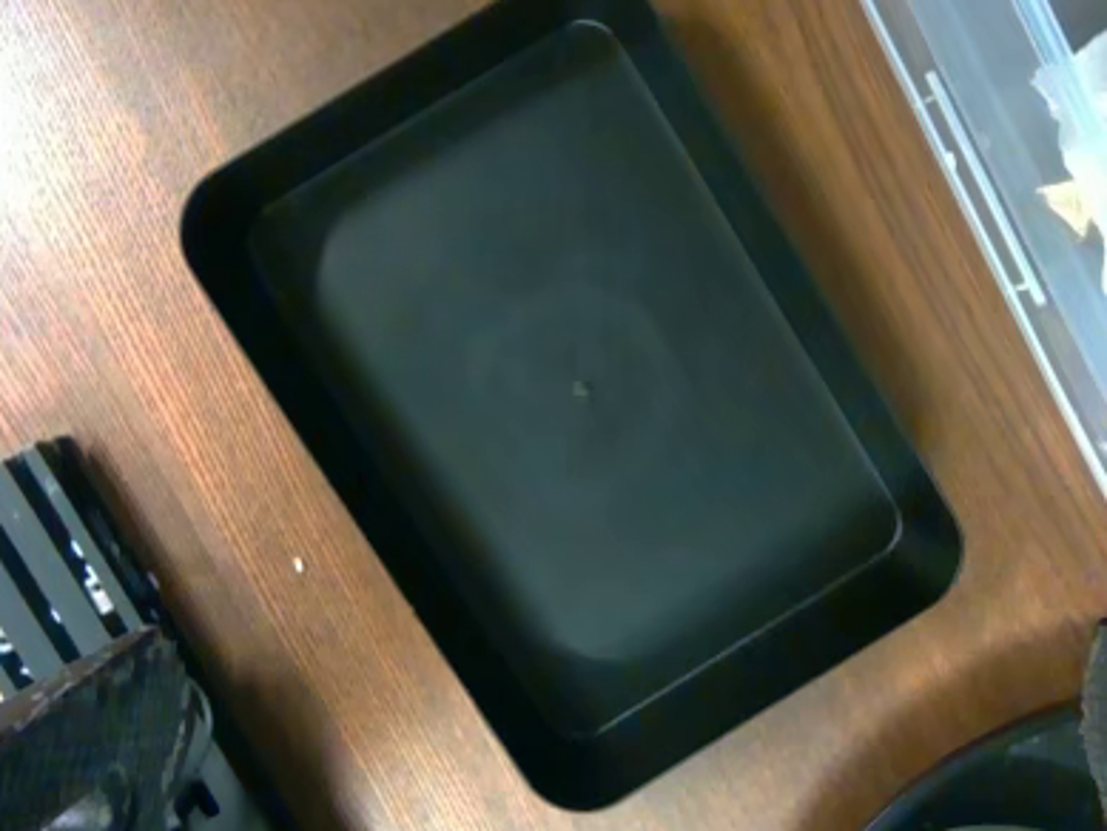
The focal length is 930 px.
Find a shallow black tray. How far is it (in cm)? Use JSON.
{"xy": [499, 266], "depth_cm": 36.2}
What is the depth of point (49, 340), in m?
0.352
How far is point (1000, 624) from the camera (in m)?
0.388
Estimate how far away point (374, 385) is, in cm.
36.2
